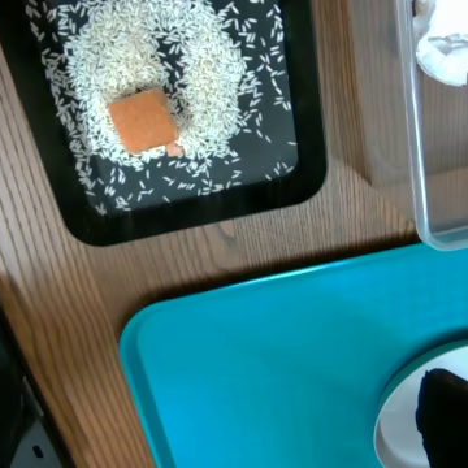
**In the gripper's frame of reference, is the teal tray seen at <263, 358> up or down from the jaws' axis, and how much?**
down: 0.203 m

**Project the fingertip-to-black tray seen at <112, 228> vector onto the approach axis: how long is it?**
0.223 m

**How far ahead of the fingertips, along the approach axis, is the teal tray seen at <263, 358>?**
0.232 m

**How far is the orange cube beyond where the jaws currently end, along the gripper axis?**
0.215 m

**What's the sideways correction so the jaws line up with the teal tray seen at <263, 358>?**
right: 0.040 m

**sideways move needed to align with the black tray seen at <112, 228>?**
left: 0.082 m

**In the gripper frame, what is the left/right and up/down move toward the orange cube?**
left: 0.050 m; up: 0.015 m

